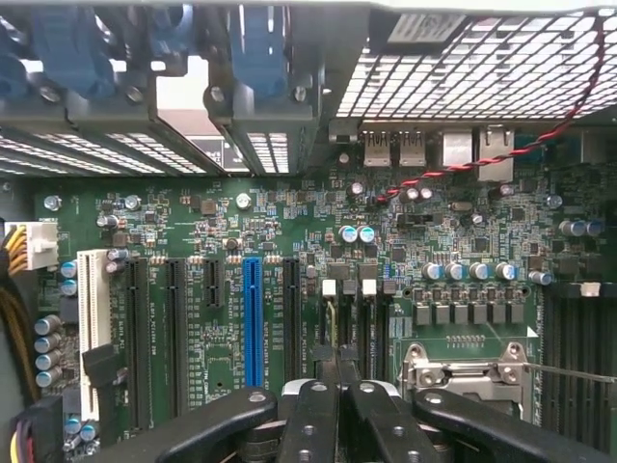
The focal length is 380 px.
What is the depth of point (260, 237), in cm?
20.6
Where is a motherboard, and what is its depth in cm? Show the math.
Position in the image: (215, 282)
Endpoints: (41, 313), (600, 258)
Span in pixels = √((600 − 41)² + (313 − 258)²) = 562 px
True span ≈ 31.3 cm
Distance = focal length × true span / span in pixels = 380 × 31.3 / 562 = 21.2 cm
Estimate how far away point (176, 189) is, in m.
0.20
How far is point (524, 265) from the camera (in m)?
0.21
